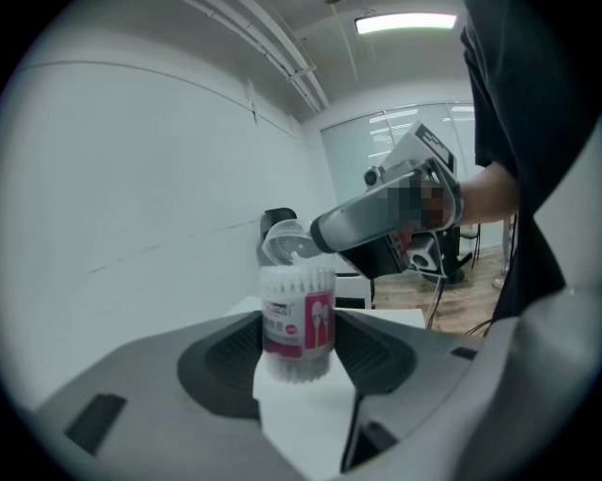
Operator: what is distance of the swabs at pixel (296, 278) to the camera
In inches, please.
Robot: 3.1
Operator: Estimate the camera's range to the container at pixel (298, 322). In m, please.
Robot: 0.076
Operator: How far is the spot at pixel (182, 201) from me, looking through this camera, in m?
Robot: 0.564
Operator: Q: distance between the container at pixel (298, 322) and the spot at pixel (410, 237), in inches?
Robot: 5.5
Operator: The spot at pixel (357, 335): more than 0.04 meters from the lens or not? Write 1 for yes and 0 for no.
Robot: 1
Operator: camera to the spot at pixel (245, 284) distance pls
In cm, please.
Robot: 84.3
